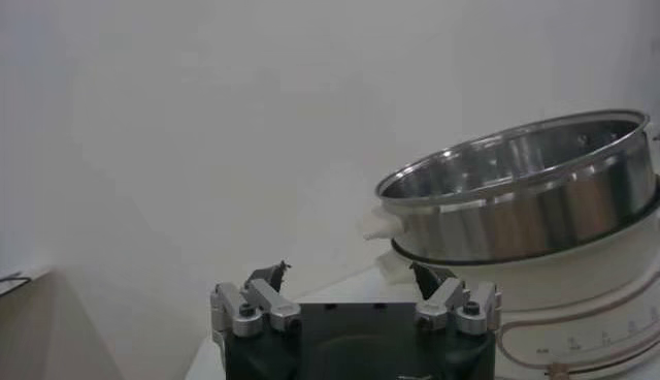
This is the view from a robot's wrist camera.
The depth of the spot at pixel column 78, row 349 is 70.5 centimetres.
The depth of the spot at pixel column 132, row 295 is 70.0 centimetres.
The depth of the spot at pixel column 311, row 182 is 70.6 centimetres.
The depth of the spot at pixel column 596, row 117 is 39.7 centimetres.
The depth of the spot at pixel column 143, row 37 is 61.8 centimetres.
